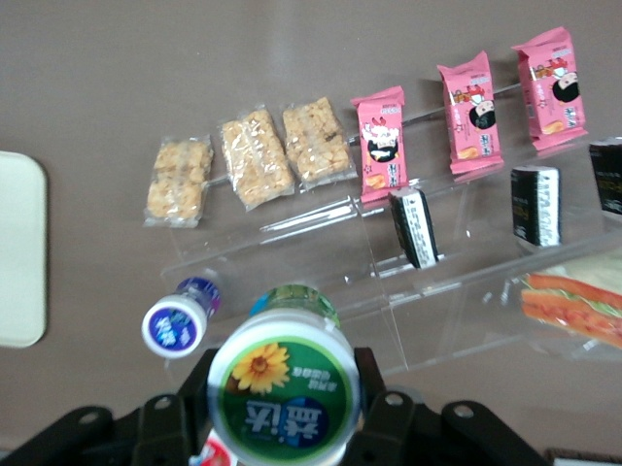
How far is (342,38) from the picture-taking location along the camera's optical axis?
45.6 cm

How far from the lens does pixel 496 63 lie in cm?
46.0

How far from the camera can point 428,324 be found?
0.514 metres

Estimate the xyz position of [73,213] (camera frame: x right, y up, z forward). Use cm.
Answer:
(-32.2, 2.7, 49.4)

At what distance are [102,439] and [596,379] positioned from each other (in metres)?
0.649

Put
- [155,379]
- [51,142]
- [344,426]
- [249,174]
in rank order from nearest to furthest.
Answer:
[344,426] → [249,174] → [51,142] → [155,379]

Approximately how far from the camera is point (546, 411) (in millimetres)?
539

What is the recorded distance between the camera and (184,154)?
45.4 centimetres

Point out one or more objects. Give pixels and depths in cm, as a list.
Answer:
- rack (429, 290): 50.5 cm
- gum (284, 396): 12.8 cm
- blue-bodied bottle (180, 317): 34.0 cm

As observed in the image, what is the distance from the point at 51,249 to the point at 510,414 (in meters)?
0.687

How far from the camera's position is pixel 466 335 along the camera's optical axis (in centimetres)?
51.7

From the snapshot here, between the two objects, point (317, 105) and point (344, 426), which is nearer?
point (344, 426)

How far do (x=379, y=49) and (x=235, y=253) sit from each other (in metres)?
0.317

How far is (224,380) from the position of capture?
12.7 cm

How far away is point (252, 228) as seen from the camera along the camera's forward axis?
49.4 centimetres

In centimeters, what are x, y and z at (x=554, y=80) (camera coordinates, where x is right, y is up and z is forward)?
(25.8, 16.6, 40.0)

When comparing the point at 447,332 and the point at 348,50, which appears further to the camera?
the point at 447,332

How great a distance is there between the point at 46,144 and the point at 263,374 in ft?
1.672
